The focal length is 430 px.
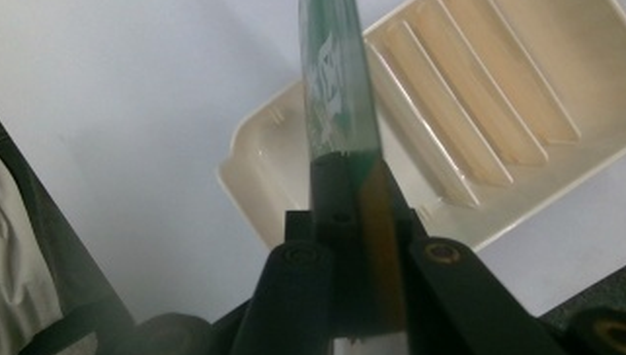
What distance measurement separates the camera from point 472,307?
6.1cm

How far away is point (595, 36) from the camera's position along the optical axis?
25.6 cm

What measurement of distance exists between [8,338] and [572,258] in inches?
23.57

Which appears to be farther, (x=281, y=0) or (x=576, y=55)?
(x=281, y=0)

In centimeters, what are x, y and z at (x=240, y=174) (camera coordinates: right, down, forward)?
(-5.1, -0.2, 29.8)

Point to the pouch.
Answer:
(332, 75)

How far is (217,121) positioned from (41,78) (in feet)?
0.503

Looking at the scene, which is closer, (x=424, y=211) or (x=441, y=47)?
(x=441, y=47)

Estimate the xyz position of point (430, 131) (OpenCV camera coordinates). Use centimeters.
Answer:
(8.8, -3.4, 31.8)

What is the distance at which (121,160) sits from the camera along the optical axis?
13.80 inches

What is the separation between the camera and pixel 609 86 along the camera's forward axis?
269mm

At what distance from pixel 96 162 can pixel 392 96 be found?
0.249 m

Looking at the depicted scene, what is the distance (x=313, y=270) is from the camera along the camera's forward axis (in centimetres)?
7.1

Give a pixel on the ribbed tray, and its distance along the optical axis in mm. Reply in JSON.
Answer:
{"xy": [478, 123], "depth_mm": 315}

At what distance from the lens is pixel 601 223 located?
0.339 meters

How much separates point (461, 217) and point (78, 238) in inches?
12.45

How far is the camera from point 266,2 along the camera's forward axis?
323 millimetres

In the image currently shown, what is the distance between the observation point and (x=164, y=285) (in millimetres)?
365

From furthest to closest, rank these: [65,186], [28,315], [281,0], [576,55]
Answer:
[28,315] → [65,186] → [281,0] → [576,55]
